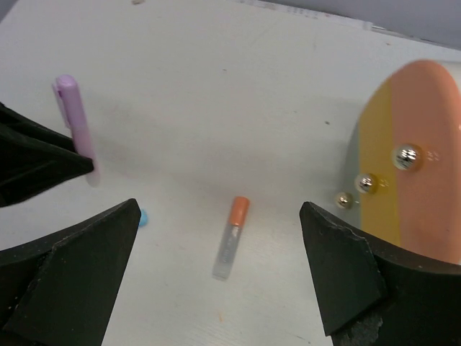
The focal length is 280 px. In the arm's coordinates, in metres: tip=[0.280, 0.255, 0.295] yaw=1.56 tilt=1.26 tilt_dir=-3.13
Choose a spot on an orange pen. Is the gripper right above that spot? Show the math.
Orange pen: at (233, 231)
Going straight down, the gripper lands at: (242, 258)
Error right in the image ≈ -0.013 m
Error up in the image ≈ 0.040 m
Image right, in the arm's axes = (cos(yaw), sin(yaw)) = (cos(1.56), sin(1.56)) = (0.011, 1.000)
Image up, in the arm's axes = (-sin(yaw), cos(yaw)) = (-1.000, 0.011)
Move = error right * image right + error up * image up = -0.013 * (0.011, 1.000) + 0.040 * (-1.000, 0.011) = (-0.040, -0.013) m
Goal = tip + move = (0.280, 0.255) + (-0.040, -0.013) = (0.240, 0.242) m
Distance to move = sqrt((-0.040)^2 + (-0.013)^2) = 0.042 m
Lined up (within 0.02 m)? 0.042 >= 0.02, so no
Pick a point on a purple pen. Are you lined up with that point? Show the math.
Purple pen: at (66, 90)
Going straight down, the gripper lands at: (242, 258)
Error right in the image ≈ -0.135 m
Error up in the image ≈ 0.115 m
Image right, in the arm's axes = (cos(yaw), sin(yaw)) = (cos(1.56), sin(1.56)) = (0.011, 1.000)
Image up, in the arm's axes = (-sin(yaw), cos(yaw)) = (-1.000, 0.011)
Move = error right * image right + error up * image up = -0.135 * (0.011, 1.000) + 0.115 * (-1.000, 0.011) = (-0.116, -0.134) m
Goal = tip + move = (0.280, 0.255) + (-0.116, -0.134) = (0.164, 0.121) m
Distance to move = sqrt((-0.116)^2 + (-0.134)^2) = 0.177 m
Lined up (within 0.02 m)? 0.177 >= 0.02, so no
